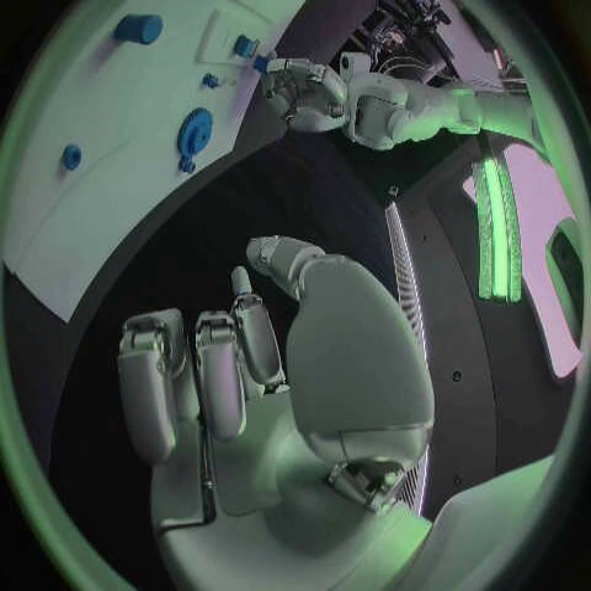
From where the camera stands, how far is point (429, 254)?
1.598 metres

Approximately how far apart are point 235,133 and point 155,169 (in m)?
0.190

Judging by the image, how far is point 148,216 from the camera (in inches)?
7.42

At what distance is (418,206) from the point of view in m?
1.911

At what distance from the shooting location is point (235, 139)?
0.297m

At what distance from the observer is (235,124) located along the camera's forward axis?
24.2 cm

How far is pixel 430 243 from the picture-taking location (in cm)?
161.1

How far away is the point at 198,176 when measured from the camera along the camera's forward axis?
0.264 m

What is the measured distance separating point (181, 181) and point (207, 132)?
0.080 m

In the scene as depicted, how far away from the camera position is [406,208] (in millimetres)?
2104

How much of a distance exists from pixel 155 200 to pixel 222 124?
14.6 cm

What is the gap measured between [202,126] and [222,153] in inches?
5.10

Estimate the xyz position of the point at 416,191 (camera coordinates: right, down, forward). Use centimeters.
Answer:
(196.3, -130.1, 196.5)

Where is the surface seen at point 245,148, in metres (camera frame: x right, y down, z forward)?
(-0.119, -0.311, 0.364)

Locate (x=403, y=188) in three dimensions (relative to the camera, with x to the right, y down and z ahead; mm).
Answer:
(1878, -1428, 2196)

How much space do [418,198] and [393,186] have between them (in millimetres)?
472

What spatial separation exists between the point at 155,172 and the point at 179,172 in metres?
0.052

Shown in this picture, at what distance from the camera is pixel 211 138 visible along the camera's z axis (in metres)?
0.209
